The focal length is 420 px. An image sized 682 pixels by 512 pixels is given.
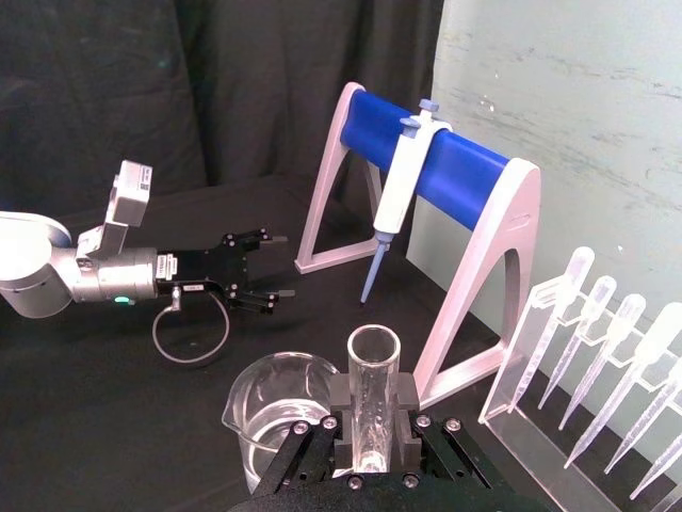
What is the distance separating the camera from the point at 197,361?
0.467 meters

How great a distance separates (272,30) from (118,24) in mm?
253

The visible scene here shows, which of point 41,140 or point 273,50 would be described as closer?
point 41,140

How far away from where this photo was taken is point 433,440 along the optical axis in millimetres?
134

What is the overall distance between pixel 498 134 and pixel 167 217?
64.6 centimetres

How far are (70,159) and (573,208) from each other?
2.869ft

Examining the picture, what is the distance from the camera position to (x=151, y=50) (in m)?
0.683

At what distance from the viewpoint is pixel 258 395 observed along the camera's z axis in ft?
1.222

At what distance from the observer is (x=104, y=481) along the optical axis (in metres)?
0.384

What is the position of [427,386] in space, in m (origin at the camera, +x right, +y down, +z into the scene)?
(0.093, 0.138, 0.446)

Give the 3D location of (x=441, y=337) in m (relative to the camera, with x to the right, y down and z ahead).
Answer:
(0.100, 0.080, 0.415)

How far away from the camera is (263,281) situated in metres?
0.633

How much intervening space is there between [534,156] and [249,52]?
55.2 centimetres

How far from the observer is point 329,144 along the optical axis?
56.8 cm

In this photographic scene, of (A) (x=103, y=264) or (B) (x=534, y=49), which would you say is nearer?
(A) (x=103, y=264)

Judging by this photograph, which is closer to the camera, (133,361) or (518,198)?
(518,198)

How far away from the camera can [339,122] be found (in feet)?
1.801

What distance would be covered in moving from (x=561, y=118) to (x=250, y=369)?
2.134 feet

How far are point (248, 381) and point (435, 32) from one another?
0.780 meters

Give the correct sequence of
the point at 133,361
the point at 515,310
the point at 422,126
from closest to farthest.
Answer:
the point at 422,126
the point at 515,310
the point at 133,361

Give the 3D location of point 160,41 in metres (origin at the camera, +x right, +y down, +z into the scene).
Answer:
(-0.294, -0.353, 0.681)

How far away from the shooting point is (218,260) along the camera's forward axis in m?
0.474

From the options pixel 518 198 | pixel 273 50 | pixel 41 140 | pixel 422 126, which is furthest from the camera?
pixel 273 50
